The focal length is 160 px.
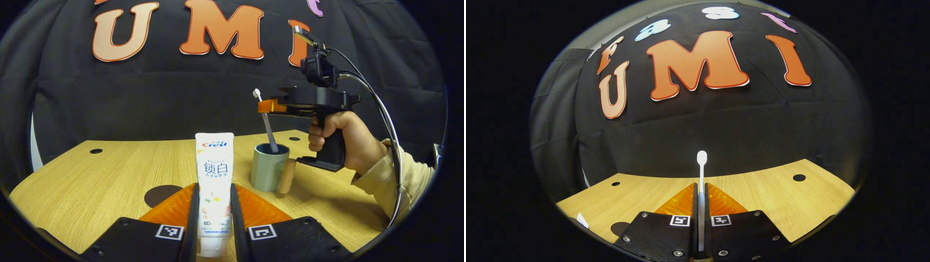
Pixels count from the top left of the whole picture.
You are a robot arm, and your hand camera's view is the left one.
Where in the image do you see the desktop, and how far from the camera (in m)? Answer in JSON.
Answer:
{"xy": [97, 185], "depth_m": 0.253}

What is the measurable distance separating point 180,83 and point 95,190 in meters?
0.538

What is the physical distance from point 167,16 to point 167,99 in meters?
0.418

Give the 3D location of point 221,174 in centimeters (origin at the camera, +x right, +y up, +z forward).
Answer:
(-0.8, -4.4, 13.1)

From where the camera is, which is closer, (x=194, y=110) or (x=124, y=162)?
(x=124, y=162)

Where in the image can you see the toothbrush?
(267, 125)

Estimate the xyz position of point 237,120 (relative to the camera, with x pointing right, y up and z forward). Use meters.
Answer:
(0.027, 0.057, 0.732)

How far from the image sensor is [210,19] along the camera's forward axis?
0.505 meters

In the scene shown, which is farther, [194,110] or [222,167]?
[194,110]

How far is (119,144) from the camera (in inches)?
21.20

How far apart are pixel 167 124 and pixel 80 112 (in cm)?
43.8

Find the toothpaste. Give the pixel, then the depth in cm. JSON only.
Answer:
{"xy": [214, 181], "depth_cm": 12.8}

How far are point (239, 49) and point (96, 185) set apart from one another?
0.771m

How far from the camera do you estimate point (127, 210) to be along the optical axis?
0.711 feet

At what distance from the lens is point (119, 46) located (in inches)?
16.45

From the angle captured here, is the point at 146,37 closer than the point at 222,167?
No

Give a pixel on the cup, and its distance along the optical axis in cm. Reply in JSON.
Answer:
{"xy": [268, 172], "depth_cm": 32.1}

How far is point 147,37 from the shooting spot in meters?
0.448

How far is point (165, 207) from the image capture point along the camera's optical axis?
9.1 cm

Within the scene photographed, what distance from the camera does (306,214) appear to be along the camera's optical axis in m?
0.240

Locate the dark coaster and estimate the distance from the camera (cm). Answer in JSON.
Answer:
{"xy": [161, 193], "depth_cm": 29.8}

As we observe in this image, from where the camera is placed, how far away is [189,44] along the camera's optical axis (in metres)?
0.526
